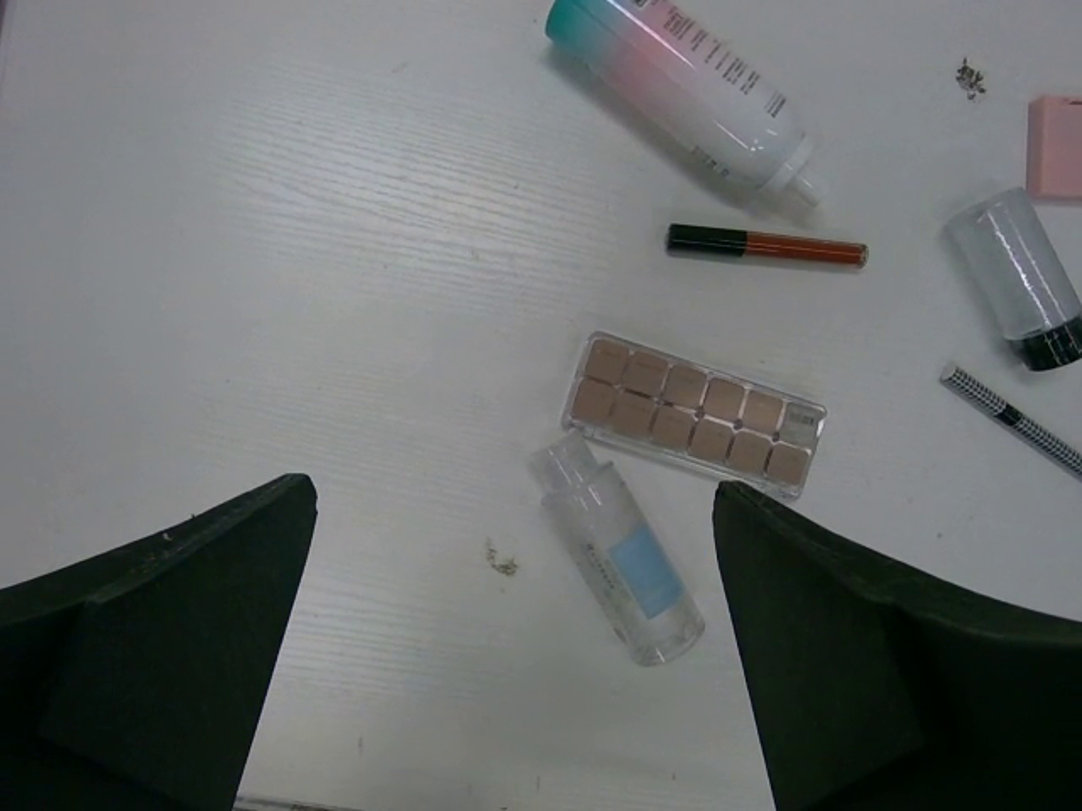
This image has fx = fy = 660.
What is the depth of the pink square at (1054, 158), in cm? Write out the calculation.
Actual size ≈ 5.3 cm
Edge pixels: (1054, 97), (1054, 198)
Size in the image = 198 - 97 = 101 px
Distance from the camera = focal length × actual size / size in the image = 660 × 5.3 / 101 = 34.6 cm
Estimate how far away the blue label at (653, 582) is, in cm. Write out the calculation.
Actual size ≈ 3.8 cm
Edge pixels: (627, 538), (669, 608)
Size in the image = √((669 - 627)² + (608 - 538)²) = 82 px
Distance from the camera = focal length × actual size / size in the image = 660 × 3.8 / 82 = 30.6 cm
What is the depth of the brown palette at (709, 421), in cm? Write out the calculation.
Actual size ≈ 12.7 cm
Edge pixels: (577, 378), (813, 456)
Size in the image = √((813 - 577)² + (456 - 378)²) = 249 px
Distance from the camera = focal length × actual size / size in the image = 660 × 12.7 / 249 = 33.7 cm
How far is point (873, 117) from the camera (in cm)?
34.5
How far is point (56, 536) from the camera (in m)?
0.321
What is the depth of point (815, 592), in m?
0.095
